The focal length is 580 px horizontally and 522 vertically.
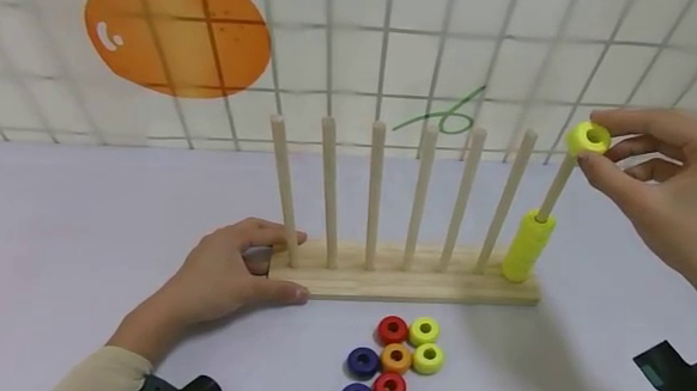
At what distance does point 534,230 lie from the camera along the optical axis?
1.599ft

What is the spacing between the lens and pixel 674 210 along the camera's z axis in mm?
314

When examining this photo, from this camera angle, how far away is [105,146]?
2.264 feet

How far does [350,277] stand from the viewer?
0.543 m

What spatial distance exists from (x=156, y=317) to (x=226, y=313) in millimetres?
58

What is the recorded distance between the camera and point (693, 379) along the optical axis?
1.114 ft

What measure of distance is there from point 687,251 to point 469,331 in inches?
9.91

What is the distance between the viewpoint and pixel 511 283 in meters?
0.550

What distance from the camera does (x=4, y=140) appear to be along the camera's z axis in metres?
0.690

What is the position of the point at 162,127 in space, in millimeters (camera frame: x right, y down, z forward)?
(-201, -81, 656)

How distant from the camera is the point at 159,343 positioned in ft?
1.515

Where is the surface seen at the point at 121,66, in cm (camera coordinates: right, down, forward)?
(-21.1, -13.4, 57.1)

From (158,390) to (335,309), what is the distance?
17.2 cm

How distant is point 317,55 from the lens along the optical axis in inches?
21.86

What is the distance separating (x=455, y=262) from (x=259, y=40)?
297mm

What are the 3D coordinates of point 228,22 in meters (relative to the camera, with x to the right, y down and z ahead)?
(-0.103, -0.167, 0.526)
